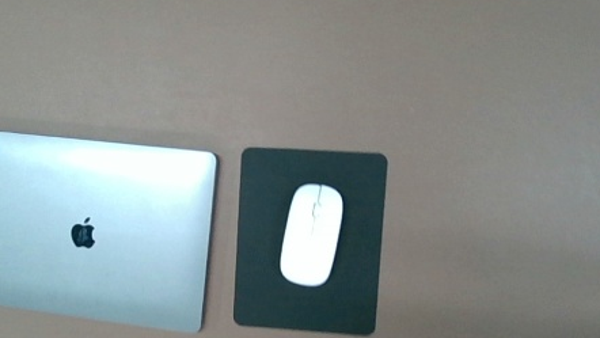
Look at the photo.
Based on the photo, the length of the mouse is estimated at 11.4 cm.
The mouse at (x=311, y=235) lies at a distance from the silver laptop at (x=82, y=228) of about 27.1 cm.
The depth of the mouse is 58.4 cm.
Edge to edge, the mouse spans 5.9 cm.
